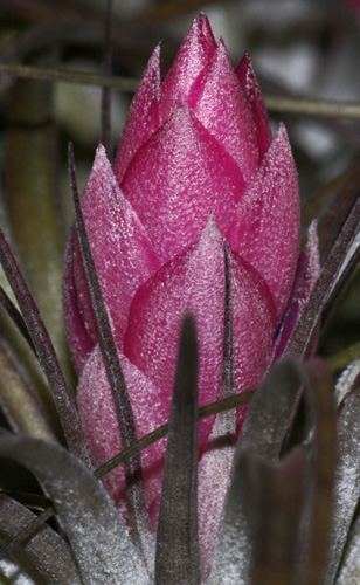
How far is the narrow strap-shaped leaf seen at (115, 384) from where the picture was taken? Measure in inches. Just the number.
Answer: 5.7
Is the spot at (145, 281) less than 3in from the camera? (yes/no)
Answer: no
Tell me the distance from the viewpoint to the spot at (205, 233). Measure in inches. Just the number.
Answer: 5.6
Estimate how far from the lens the spot at (138, 151) is. Measure in inches. Just the number.
Answer: 5.8
The spot at (262, 172) is how far from the narrow strap-shaped leaf seen at (115, 384)? Measure in inches. Just the number.
Answer: 1.3
Judging from the image, how far is the spot at (145, 281) from the spot at (205, 233)? Measure in inches. Just the number.
Answer: 0.5
